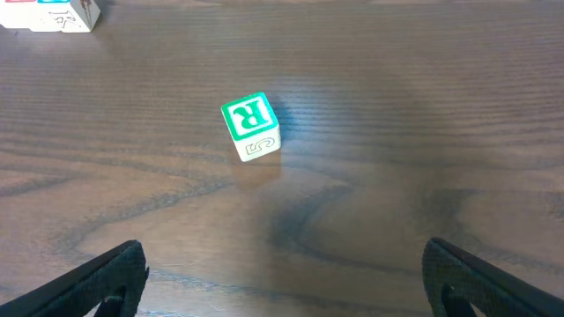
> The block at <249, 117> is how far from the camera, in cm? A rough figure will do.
18 centimetres from the camera.
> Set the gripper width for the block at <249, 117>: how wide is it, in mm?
Maybe 29 millimetres.
